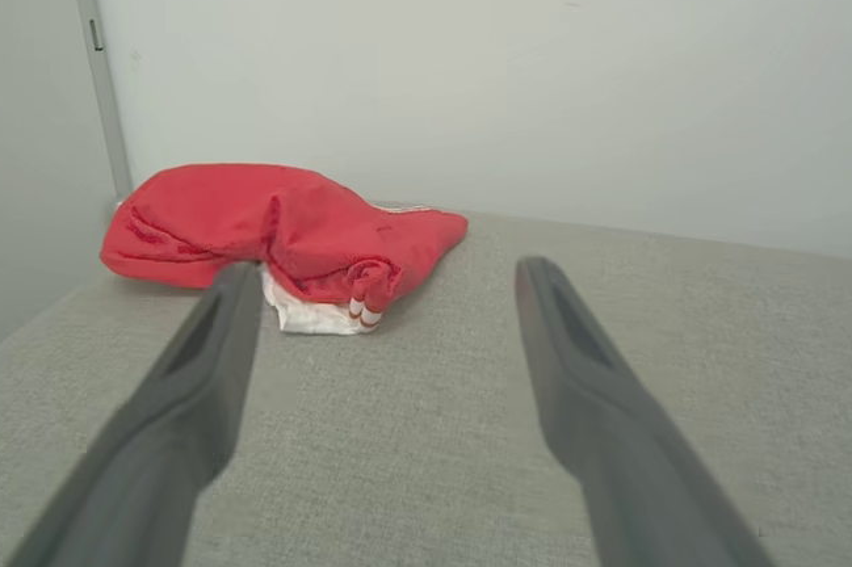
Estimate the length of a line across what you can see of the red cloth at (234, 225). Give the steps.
Real span: about 22.4 cm
Edges: (119, 210), (441, 254)
Span in pixels = sqrt((441 - 119)^2 + (254 - 210)^2) = 325 px
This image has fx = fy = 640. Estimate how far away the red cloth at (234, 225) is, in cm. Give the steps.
Distance from the camera = focal length * real span / span in pixels = 640 * 22.4 / 325 = 44.1 cm
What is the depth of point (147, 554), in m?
0.06
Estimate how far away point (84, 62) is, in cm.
75.7
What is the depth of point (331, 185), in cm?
45.0
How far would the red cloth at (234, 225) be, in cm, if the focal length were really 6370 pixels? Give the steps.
Distance from the camera = focal length * real span / span in pixels = 6370 * 22.4 / 325 = 439.0 cm
